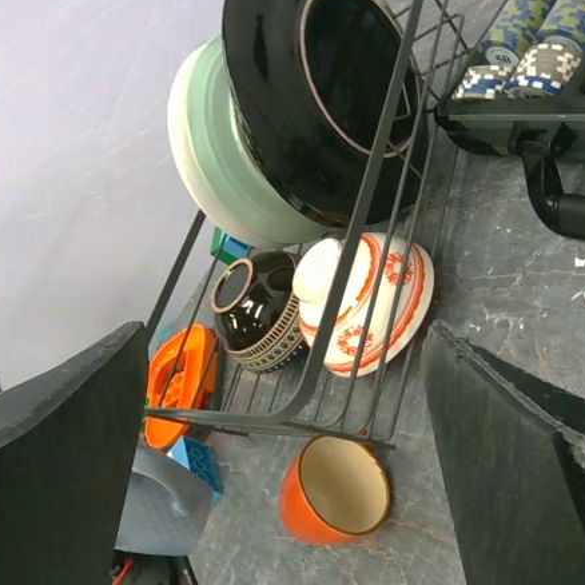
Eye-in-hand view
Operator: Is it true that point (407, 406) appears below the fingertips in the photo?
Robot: Yes.
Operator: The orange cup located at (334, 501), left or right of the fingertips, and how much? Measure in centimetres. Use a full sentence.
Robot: The lateral offset of the orange cup located at (334, 501) from the gripper fingertips is 2.8 centimeters to the right.
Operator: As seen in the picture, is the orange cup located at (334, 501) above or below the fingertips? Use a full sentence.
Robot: In the picture, the orange cup located at (334, 501) is below the fingertips.
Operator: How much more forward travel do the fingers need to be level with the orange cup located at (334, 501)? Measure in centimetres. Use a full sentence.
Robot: In the gripper's forward direction, the gap from the tips to the orange cup located at (334, 501) measures 2.7 centimeters.
